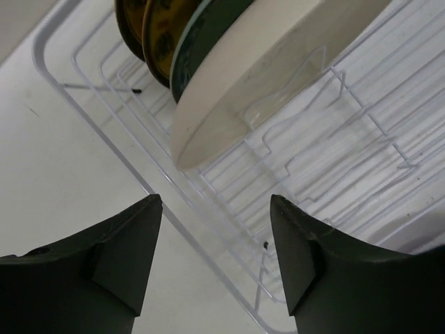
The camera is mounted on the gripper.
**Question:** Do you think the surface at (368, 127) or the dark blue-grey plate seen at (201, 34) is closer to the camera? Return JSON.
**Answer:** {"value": "dark blue-grey plate seen at (201, 34)"}

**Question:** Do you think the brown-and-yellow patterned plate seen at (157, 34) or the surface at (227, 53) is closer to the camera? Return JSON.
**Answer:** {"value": "surface at (227, 53)"}

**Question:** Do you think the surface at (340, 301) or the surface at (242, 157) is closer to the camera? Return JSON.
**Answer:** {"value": "surface at (340, 301)"}

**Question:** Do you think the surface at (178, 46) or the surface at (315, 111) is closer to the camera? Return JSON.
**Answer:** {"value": "surface at (178, 46)"}

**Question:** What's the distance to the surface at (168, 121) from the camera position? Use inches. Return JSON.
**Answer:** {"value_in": 12.2}

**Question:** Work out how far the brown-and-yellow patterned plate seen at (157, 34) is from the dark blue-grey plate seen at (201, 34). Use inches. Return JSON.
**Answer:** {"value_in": 1.6}

